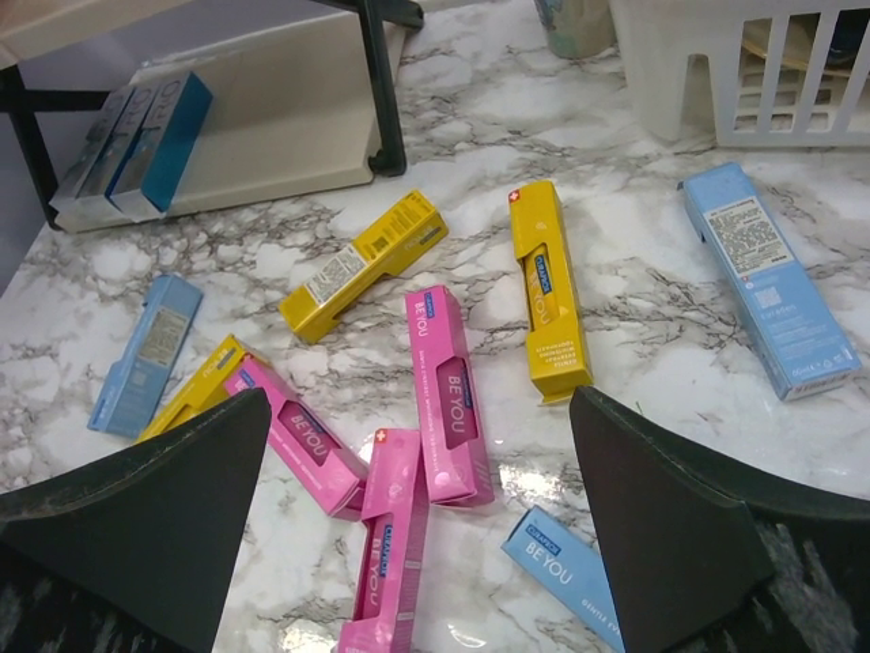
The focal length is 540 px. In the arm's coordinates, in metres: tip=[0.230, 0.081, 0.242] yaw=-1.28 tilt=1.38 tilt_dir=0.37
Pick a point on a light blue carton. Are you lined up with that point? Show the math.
Light blue carton: at (808, 354)
Going straight down, the gripper lands at: (552, 512)
Offset right in the image ≈ 0.154 m
Offset up in the image ≈ 0.074 m
Image right, in the arm's axes = (cos(yaw), sin(yaw)) = (cos(-1.28), sin(-1.28)) = (0.287, -0.958)
Image up, in the arm's axes = (-sin(yaw), cos(yaw)) = (0.958, 0.287)
Move = offset right × image right + offset up × image up = 0.154 × (0.287, -0.958) + 0.074 × (0.958, 0.287) = (0.115, -0.126) m
Target = tip + move = (0.230, 0.081) + (0.115, -0.126) = (0.345, -0.045) m
Distance to move = √(0.115² + (-0.126)²) = 0.171 m
Lined up (within 0.02 m)? 0.171 ≥ 0.02, so no
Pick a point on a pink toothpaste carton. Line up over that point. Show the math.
Pink toothpaste carton: at (397, 502)
Going straight down, the gripper lands at: (552, 512)
Offset right in the image ≈ -0.100 m
Offset up in the image ≈ 0.012 m
Image right, in the arm's axes = (cos(yaw), sin(yaw)) = (cos(-1.28), sin(-1.28)) = (0.287, -0.958)
Image up, in the arm's axes = (-sin(yaw), cos(yaw)) = (0.958, 0.287)
Move = offset right × image right + offset up × image up = -0.100 × (0.287, -0.958) + 0.012 × (0.958, 0.287) = (-0.017, 0.099) m
Target = tip + move = (0.230, 0.081) + (-0.017, 0.099) = (0.213, 0.180) m
Distance to move = √((-0.017)² + 0.099²) = 0.100 m
Lined up to begin with (within 0.02 m)? 0.100 ≥ 0.02, so no
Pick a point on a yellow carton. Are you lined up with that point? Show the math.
Yellow carton: at (405, 231)
Going straight down, the gripper lands at: (552, 512)
Offset right in the image ≈ -0.096 m
Offset up in the image ≈ 0.229 m
Image right, in the arm's axes = (cos(yaw), sin(yaw)) = (cos(-1.28), sin(-1.28)) = (0.287, -0.958)
Image up, in the arm's axes = (-sin(yaw), cos(yaw)) = (0.958, 0.287)
Move = offset right × image right + offset up × image up = -0.096 × (0.287, -0.958) + 0.229 × (0.958, 0.287) = (0.192, 0.158) m
Target = tip + move = (0.230, 0.081) + (0.192, 0.158) = (0.422, 0.239) m
Distance to move = √(0.192² + 0.158²) = 0.249 m
Lined up (within 0.02 m)? 0.249 ≥ 0.02, so no
